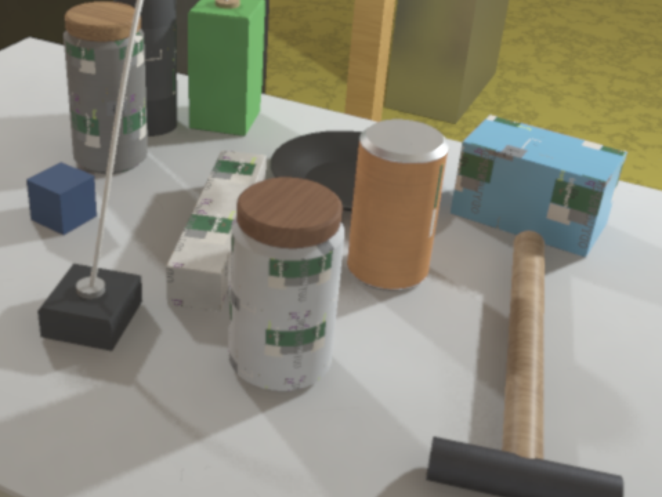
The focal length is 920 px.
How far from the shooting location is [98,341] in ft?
2.102

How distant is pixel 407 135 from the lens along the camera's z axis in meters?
0.693

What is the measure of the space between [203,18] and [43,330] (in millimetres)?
376

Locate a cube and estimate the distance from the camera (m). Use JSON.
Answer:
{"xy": [61, 198], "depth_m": 0.745}

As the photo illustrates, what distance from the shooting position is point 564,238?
2.621 ft

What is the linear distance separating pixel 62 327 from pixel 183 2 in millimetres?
1318

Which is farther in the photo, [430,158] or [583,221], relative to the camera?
[583,221]

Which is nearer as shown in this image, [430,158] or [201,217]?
[430,158]

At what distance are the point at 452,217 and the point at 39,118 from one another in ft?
1.453

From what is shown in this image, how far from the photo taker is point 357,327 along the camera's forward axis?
2.272 ft

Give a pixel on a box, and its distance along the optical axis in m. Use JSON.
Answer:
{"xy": [536, 182], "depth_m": 0.787}

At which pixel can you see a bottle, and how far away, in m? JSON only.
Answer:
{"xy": [152, 11], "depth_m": 0.857}

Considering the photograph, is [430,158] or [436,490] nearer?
[436,490]

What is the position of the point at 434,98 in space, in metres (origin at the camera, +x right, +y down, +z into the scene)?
(0.293, -0.426, 2.636)

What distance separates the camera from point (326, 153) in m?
0.905

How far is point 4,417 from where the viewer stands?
0.583 meters

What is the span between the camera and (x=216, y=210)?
0.748m

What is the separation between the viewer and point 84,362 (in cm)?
63.4

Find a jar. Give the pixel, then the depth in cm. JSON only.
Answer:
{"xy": [100, 86], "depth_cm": 80.1}

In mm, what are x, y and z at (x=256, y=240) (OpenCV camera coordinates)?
(-46, -5, 564)

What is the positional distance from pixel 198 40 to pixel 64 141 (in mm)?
169
